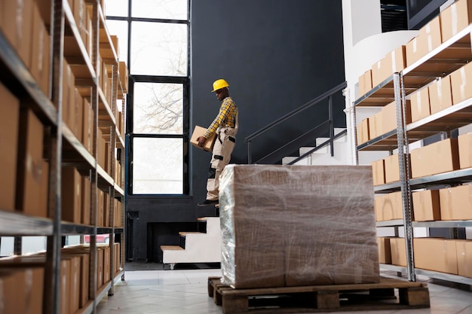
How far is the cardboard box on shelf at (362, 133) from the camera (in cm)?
548.0
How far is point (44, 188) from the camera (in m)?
1.910
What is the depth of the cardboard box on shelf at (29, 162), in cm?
168.6
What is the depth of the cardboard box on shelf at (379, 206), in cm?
515.2
